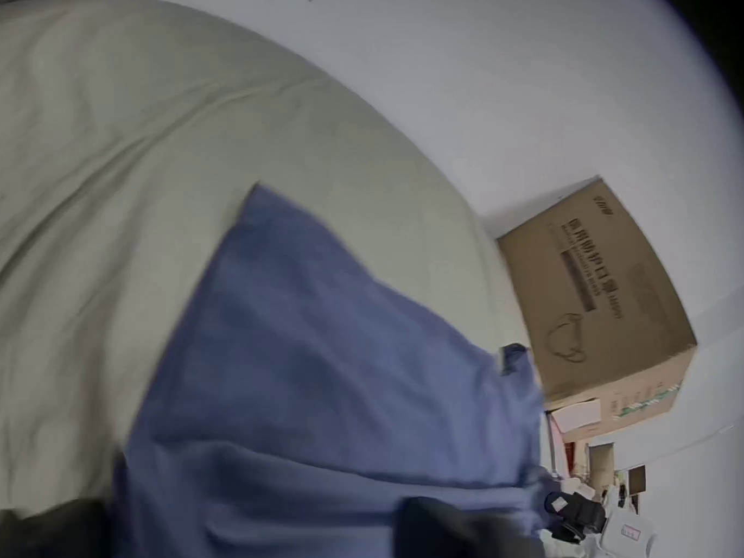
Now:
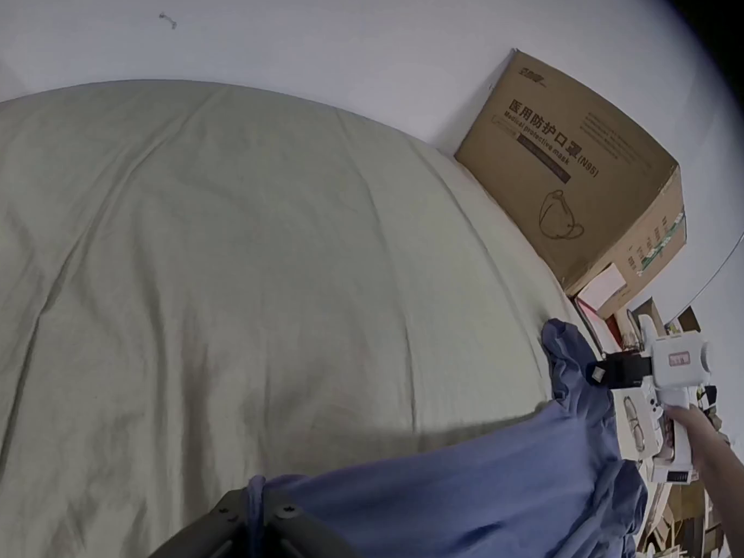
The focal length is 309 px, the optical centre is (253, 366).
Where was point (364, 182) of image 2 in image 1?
[424, 226]
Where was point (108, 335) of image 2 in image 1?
[135, 254]
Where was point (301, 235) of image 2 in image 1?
[361, 247]
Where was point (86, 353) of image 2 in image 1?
[101, 263]
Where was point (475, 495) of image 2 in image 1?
out of view
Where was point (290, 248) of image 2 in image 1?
[348, 254]
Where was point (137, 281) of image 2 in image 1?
[189, 211]
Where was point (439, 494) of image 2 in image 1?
hidden
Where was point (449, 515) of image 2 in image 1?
out of view
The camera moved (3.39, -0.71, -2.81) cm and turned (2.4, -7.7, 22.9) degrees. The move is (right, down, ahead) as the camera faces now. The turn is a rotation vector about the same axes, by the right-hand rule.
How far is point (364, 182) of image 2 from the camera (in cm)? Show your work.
In image 1: (424, 226)
Lens distortion: too large to triangulate
Estimated depth: about 36.0 cm
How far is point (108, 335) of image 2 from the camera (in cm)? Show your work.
In image 1: (135, 254)
Lens distortion: too large to triangulate
Estimated depth: about 17.5 cm
